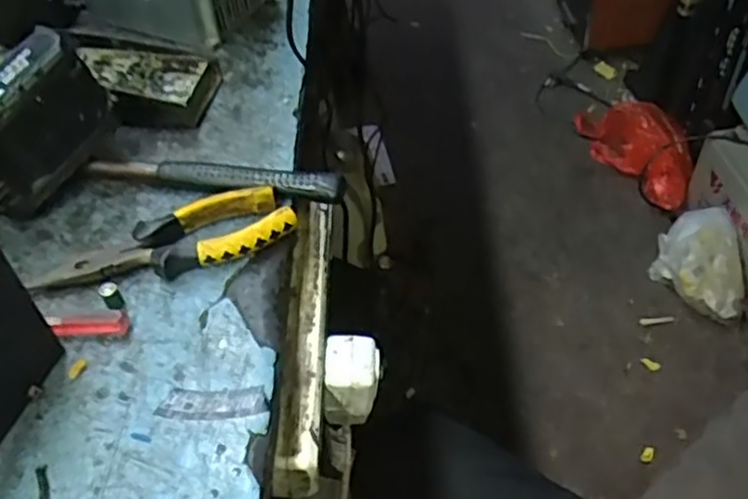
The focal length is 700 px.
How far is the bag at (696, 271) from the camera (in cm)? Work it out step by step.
Edges: (721, 207), (721, 322)
Real size across the view: about 22.5 cm
Size in the image = 322 - 207 = 115 px
Depth = focal length * real size / size in the image = 700 * 22.5 / 115 = 137.0 cm
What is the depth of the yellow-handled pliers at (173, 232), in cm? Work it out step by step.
Edges: (31, 291), (289, 205)
Real size across the view: about 16.9 cm
Size in the image = sqrt((289 - 31)^2 + (291 - 205)^2) = 272 px
Depth = focal length * real size / size in the image = 700 * 16.9 / 272 = 43.5 cm
